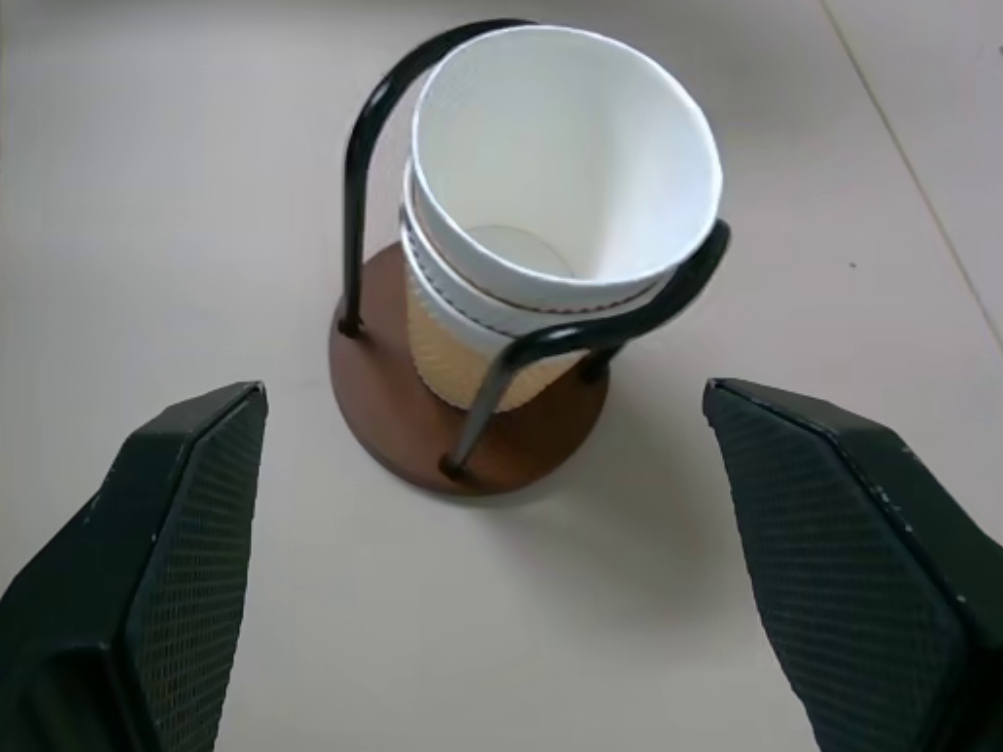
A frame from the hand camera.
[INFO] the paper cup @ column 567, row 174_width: 2.8 inches.
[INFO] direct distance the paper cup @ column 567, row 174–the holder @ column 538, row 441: 4.1 inches.
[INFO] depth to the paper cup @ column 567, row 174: 8.6 inches.
